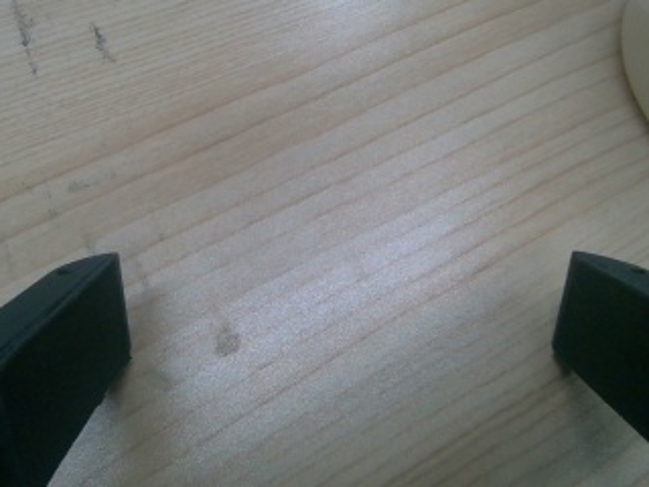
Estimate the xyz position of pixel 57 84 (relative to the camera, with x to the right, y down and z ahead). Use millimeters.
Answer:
(-79, -47, 125)

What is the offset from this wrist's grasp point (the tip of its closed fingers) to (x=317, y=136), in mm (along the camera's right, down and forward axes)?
(-4, -37, 9)

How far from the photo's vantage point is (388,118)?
0.417ft

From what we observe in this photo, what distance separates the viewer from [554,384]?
0.101 meters

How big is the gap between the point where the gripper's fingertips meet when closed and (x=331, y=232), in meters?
0.011

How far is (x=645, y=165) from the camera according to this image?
126mm

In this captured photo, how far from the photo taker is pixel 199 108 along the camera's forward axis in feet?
0.408

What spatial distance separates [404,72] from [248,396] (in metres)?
0.102

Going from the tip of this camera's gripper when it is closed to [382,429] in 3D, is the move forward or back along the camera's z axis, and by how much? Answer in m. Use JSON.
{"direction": "back", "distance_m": 0.020}

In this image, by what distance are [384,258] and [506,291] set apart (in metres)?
0.030

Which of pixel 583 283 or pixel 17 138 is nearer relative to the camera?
pixel 583 283

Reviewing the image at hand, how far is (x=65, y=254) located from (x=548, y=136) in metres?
0.133

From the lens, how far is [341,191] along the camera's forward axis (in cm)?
11.7

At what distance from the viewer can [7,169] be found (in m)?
0.113

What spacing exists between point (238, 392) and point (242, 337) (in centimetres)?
1.2

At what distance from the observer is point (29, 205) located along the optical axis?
0.357ft

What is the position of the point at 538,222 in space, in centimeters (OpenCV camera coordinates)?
(5.5, -0.5, 11.7)

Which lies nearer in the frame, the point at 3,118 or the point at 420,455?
the point at 420,455

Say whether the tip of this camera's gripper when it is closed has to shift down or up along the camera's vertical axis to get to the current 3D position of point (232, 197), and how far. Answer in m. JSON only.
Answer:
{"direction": "up", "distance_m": 0.019}

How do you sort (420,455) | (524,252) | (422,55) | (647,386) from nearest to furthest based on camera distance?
(647,386) < (420,455) < (524,252) < (422,55)

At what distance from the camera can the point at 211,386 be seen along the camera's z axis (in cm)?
9.5

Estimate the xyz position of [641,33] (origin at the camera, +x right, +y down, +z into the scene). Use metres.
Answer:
(0.090, -0.060, 0.132)

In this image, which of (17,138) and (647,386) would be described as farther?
(17,138)

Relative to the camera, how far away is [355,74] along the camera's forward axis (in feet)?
0.436

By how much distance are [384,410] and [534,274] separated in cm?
5.0

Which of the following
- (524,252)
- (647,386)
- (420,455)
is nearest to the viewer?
(647,386)

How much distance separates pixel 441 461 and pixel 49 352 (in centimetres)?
7.7
